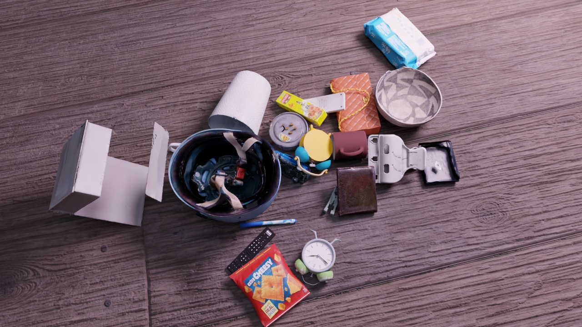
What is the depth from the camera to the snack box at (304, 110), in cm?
113.4
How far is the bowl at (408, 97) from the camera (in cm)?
112.7
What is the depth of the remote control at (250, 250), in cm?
101.9
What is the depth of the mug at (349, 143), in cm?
107.2
